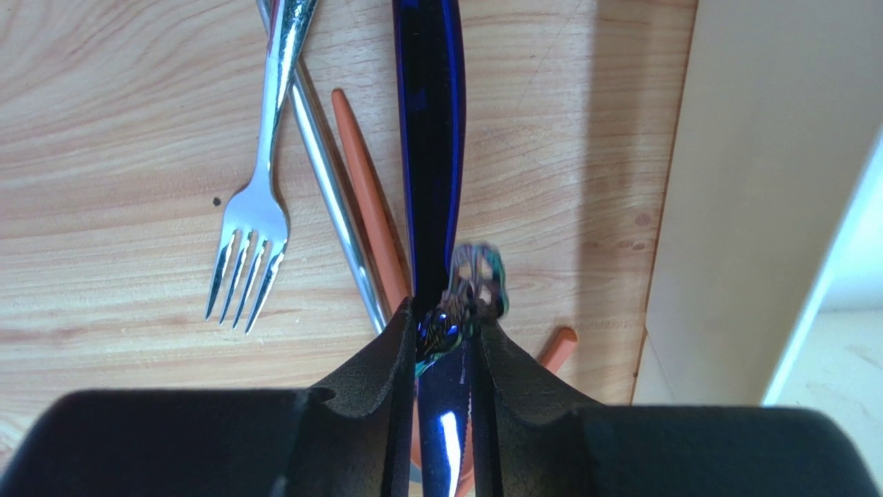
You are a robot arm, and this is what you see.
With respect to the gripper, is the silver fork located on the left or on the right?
left
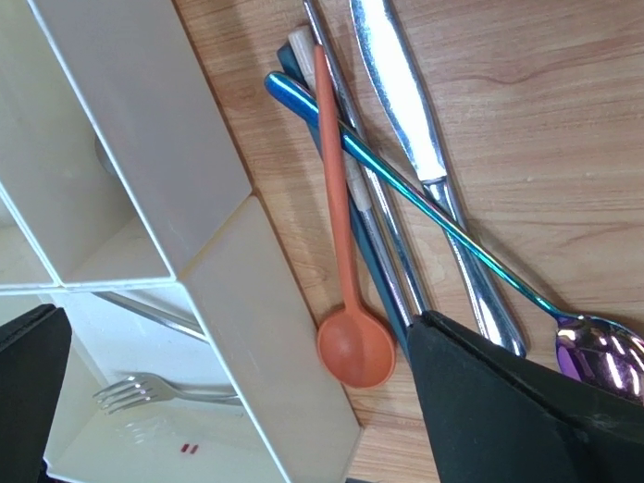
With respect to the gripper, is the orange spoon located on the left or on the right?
right
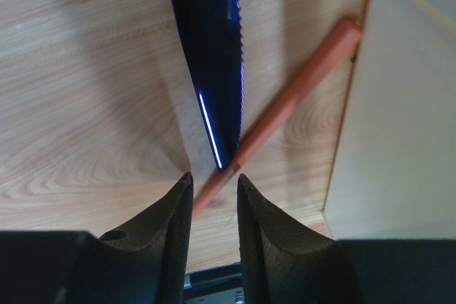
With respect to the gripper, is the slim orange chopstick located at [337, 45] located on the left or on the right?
right
